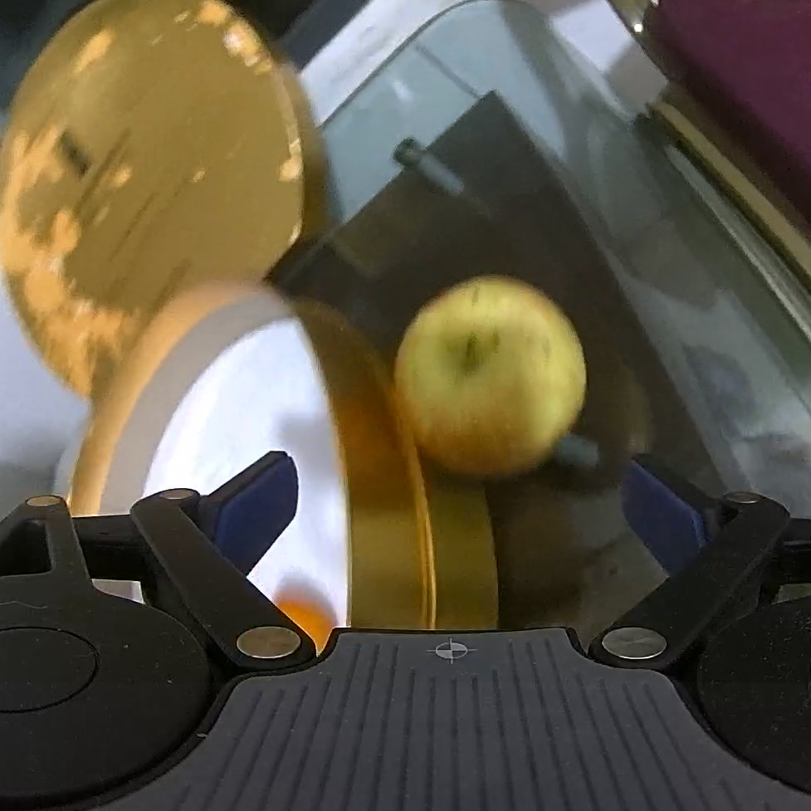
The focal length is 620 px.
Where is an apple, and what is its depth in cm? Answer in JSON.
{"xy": [491, 377], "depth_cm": 22.9}
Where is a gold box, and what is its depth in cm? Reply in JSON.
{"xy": [412, 514], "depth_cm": 23.6}
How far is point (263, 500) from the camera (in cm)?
11.4
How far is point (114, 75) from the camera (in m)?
0.41
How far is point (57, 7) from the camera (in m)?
0.43
